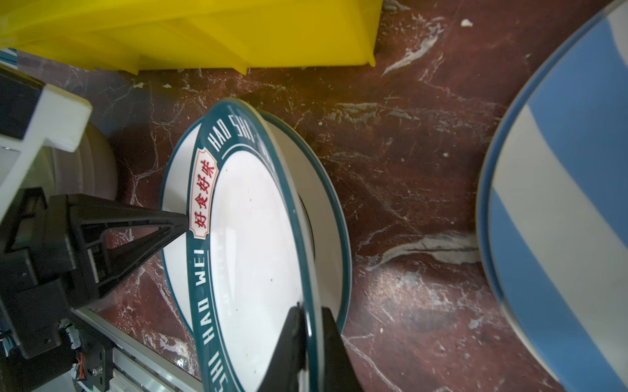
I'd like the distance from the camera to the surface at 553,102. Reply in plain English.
0.099 metres.

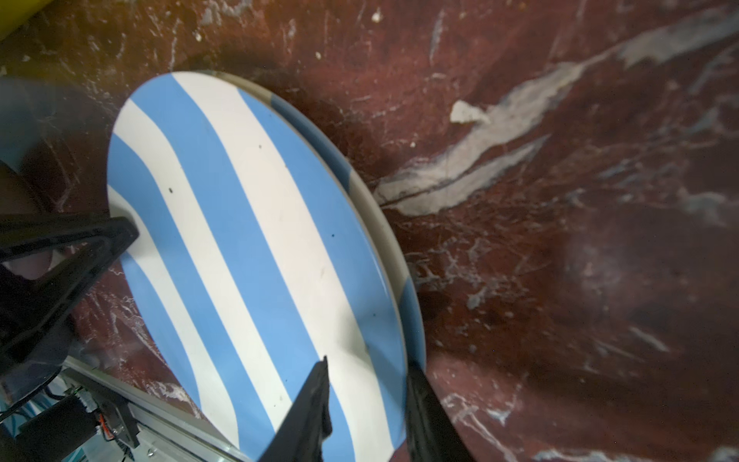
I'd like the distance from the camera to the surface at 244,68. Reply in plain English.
0.106 metres.

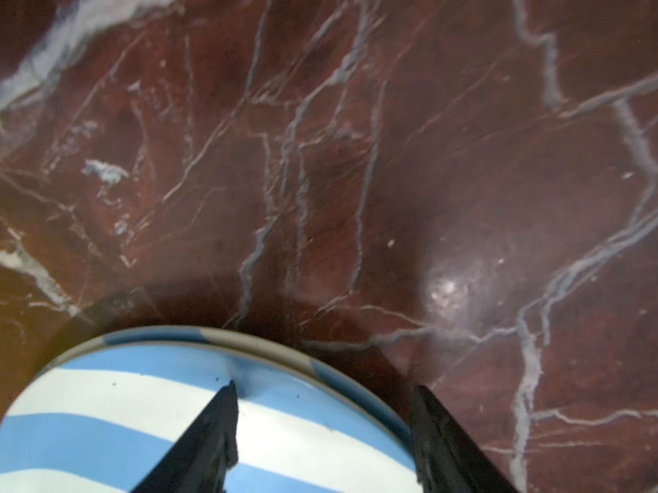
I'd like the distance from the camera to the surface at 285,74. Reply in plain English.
0.080 metres.

